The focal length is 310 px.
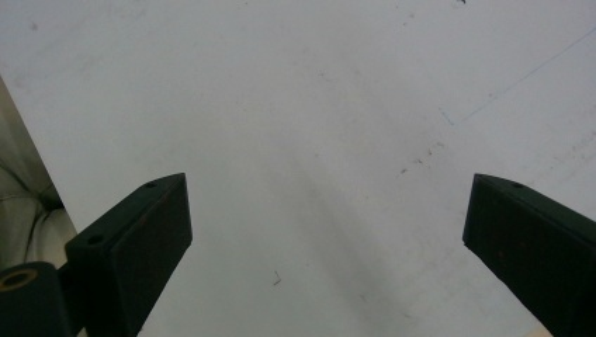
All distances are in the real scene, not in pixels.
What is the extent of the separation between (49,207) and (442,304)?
1.554ft

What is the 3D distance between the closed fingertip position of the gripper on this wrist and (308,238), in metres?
0.089

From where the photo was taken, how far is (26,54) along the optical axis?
0.235 m

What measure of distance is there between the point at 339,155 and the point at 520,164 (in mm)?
114

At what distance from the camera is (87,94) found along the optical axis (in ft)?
0.737

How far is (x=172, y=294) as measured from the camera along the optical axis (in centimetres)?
19.4

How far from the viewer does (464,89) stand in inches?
8.00

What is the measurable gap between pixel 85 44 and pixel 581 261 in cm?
30.1

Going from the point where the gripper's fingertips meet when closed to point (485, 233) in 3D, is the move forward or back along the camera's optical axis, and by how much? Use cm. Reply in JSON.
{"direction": "back", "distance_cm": 2.5}

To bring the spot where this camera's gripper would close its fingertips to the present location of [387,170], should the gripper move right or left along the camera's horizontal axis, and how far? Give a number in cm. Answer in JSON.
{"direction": "right", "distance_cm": 4.9}

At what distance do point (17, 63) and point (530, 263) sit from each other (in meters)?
0.333

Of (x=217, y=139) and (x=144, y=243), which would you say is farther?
(x=217, y=139)

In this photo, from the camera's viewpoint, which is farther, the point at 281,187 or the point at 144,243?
the point at 281,187

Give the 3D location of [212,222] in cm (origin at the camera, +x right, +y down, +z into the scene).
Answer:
(-5.5, 3.6, 20.0)

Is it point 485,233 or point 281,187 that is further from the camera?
point 281,187

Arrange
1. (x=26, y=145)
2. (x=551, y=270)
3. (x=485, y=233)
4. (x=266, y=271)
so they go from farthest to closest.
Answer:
(x=26, y=145) > (x=266, y=271) > (x=485, y=233) > (x=551, y=270)

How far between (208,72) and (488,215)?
7.75 inches

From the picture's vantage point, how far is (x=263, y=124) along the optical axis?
210 mm

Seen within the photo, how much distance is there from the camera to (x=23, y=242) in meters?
0.329

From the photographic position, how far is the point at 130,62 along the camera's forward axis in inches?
8.92

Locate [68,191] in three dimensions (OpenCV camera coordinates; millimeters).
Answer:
(-160, 16, 212)

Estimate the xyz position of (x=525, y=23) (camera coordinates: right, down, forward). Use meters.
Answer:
(0.156, -0.100, 0.208)

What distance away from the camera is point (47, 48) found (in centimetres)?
23.5

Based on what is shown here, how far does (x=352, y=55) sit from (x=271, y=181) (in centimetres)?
10.5

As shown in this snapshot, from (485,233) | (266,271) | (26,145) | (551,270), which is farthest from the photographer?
(26,145)

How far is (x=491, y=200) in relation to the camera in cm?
8.5

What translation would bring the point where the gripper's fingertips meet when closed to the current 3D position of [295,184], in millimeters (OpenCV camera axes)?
(-10, 4, 88)
